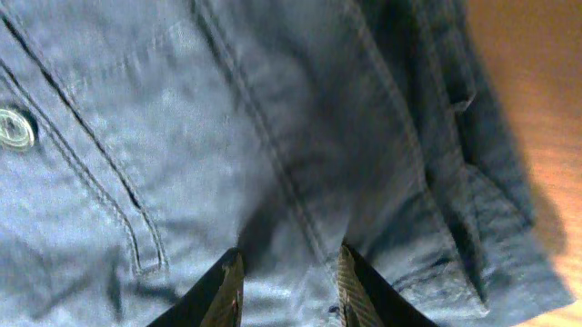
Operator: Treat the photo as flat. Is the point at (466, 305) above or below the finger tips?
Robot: below
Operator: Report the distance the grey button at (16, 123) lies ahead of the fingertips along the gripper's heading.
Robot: 34 mm
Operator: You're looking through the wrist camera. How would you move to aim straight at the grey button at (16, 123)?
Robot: 102 mm to the left / 38 mm up
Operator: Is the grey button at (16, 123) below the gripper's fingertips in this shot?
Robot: no
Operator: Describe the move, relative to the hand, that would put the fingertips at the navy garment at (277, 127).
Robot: 4 mm to the left / 40 mm up / 26 mm forward
